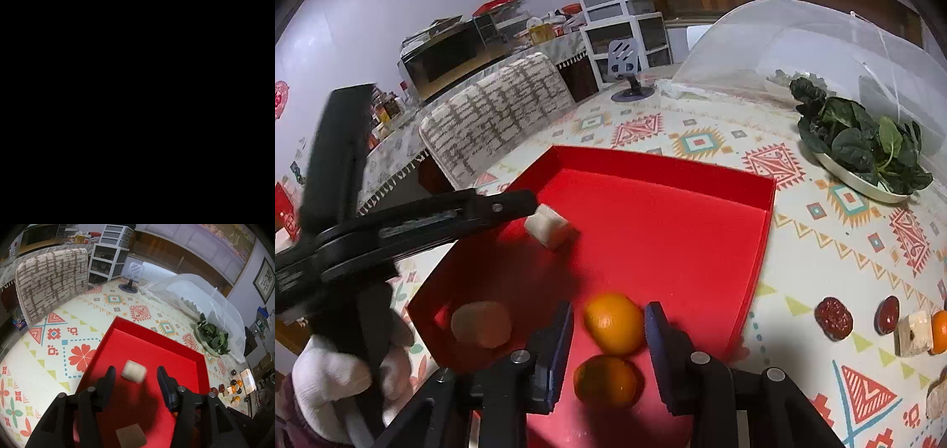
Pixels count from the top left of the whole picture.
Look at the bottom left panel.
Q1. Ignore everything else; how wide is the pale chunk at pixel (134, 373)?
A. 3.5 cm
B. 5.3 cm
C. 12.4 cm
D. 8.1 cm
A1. A

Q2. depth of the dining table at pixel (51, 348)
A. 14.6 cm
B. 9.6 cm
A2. A

